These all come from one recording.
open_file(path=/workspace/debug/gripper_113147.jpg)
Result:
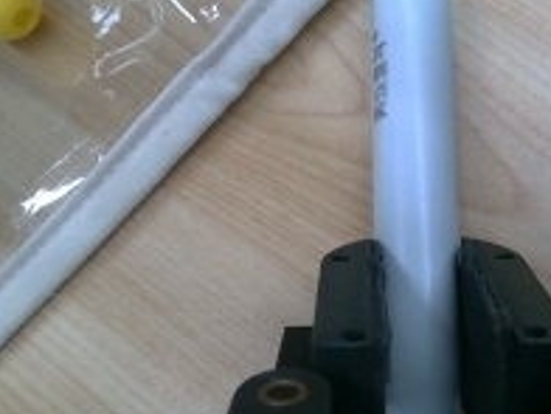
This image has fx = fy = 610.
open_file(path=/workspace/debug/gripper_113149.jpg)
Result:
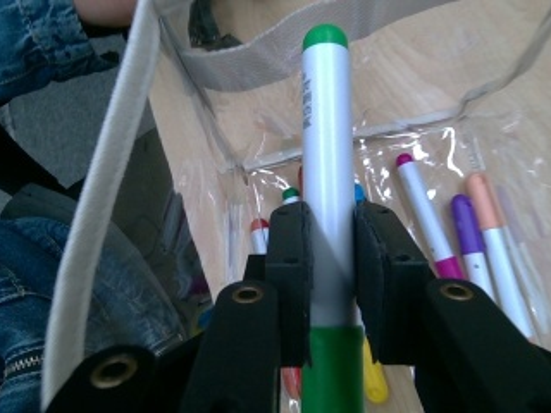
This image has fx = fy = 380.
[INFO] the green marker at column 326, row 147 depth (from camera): 109 mm
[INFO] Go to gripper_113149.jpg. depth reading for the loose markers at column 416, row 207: 286 mm
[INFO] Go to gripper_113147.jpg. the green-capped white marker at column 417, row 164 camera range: 87 mm
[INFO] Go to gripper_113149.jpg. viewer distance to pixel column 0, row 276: 274 mm
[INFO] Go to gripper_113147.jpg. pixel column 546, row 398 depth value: 66 mm
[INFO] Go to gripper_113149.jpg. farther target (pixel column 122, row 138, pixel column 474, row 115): pixel column 474, row 115
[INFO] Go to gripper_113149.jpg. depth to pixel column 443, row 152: 305 mm
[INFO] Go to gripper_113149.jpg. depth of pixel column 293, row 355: 75 mm
